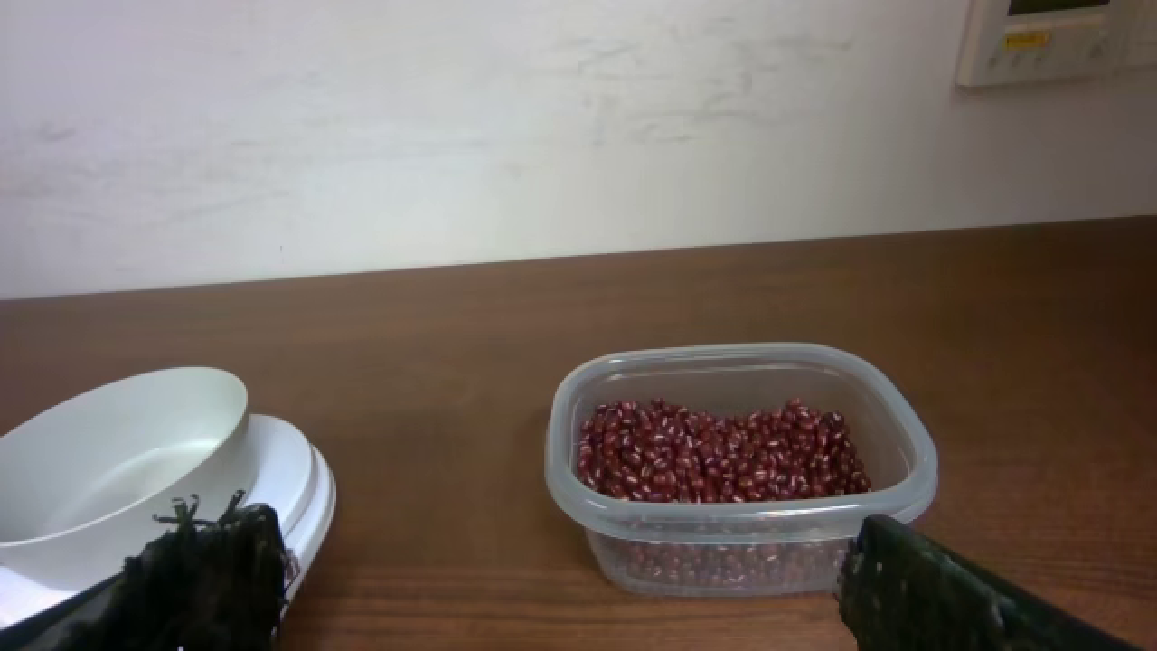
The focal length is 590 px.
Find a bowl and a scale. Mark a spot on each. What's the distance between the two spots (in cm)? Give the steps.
Bowl: at (752, 548), depth ≈ 23.4 cm
Scale: at (1034, 38), depth ≈ 49.6 cm
Gap across the image ≈ 46.3 cm
Depth gap = 49.6 - 23.4 = 26.2 cm
Distance = √(gap across the image² + depth gap²) = √(46.3² + 26.2²) = 53.2 cm
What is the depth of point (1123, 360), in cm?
38.9
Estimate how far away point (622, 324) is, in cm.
49.4
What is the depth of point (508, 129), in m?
0.566
